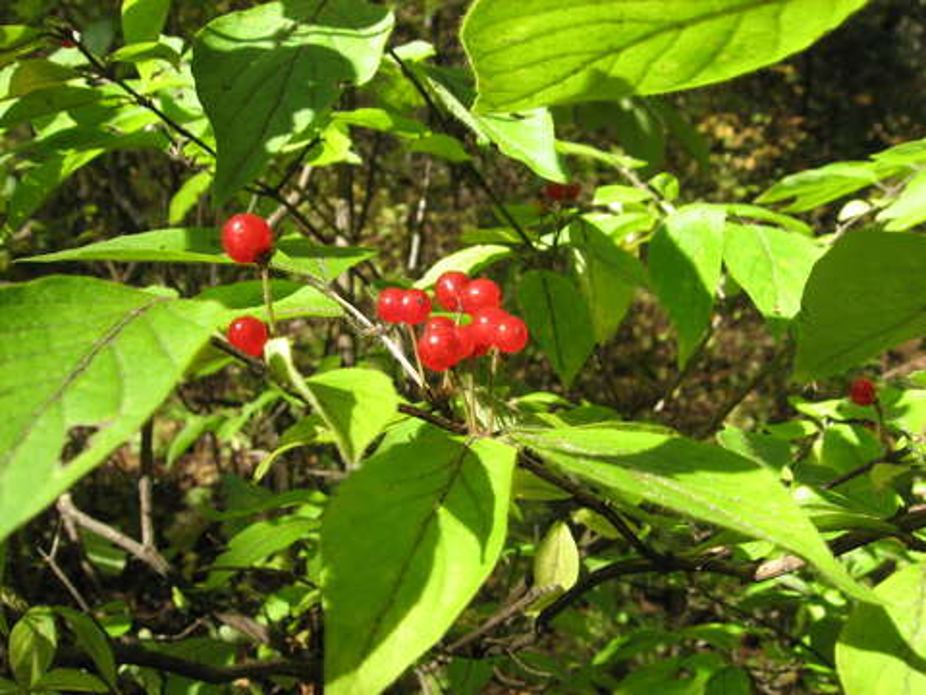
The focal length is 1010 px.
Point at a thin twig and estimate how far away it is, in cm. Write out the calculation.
Pixel: (112, 535)
Endpoints: (58, 500), (170, 570)
Size in the image = sqrt((170 - 58)^2 + (570 - 500)^2) = 132 px
Actual size: about 3.6 cm
Distance = focal length * actual size / size in the image = 1010 * 3.6 / 132 = 27.5 cm
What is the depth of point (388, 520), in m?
0.131
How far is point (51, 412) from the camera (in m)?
0.110
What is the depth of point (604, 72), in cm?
10.7
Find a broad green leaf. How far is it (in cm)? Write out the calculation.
Pixel: (691, 487)
Endpoints: (517, 433), (872, 599)
Size in the image = sqrt((872 - 517)^2 + (599 - 433)^2) = 392 px
Actual size: about 5.1 cm
Distance = focal length * actual size / size in the image = 1010 * 5.1 / 392 = 13.1 cm
